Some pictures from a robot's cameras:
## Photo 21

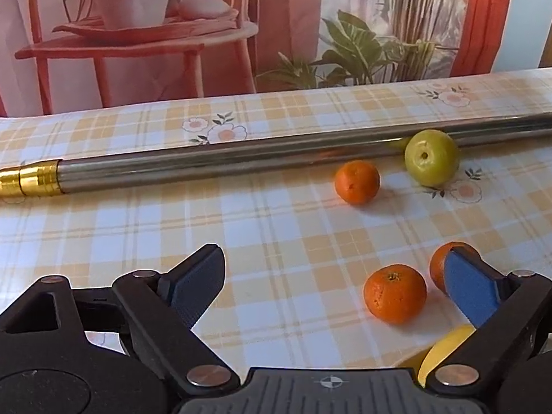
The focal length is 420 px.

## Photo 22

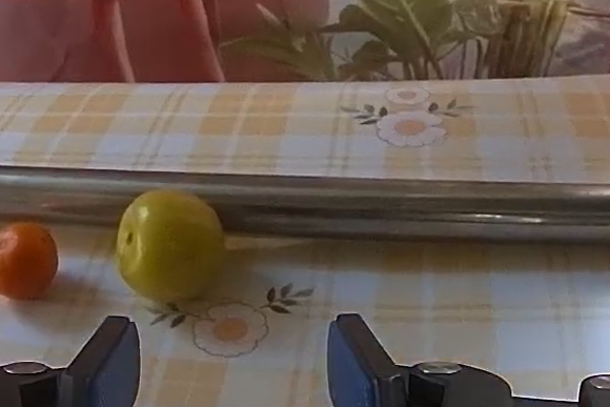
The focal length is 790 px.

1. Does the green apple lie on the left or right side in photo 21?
right
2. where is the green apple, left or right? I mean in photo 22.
left
